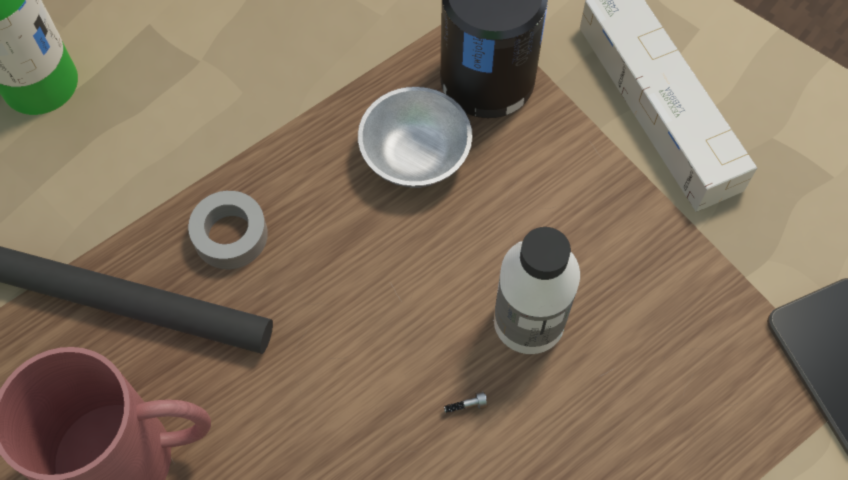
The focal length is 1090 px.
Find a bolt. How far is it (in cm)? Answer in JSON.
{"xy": [468, 403], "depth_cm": 73.7}
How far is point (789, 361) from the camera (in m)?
0.756
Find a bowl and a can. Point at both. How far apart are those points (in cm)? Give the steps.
Bowl: at (415, 136), depth ≈ 83.1 cm
Can: at (490, 53), depth ≈ 76.0 cm
Gap in the image plane ≈ 7.3 cm
Depth gap = 83.1 - 76.0 = 7.1 cm
Straight-line distance = √(gap in the image plane² + depth gap²) = √(7.3² + 7.1²) = 10.2 cm
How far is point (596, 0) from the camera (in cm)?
84.4
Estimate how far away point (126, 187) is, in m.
0.818
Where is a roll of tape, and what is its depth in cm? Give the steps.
Location: (218, 211)
Opposite edges: (211, 195), (246, 264)
Span in the image = √((246 - 211)² + (264 - 195)²) = 77 px
Actual span ≈ 5.8 cm
Depth = focal length · actual span / span in the image = 1090 · 5.8 / 77 = 82.1 cm
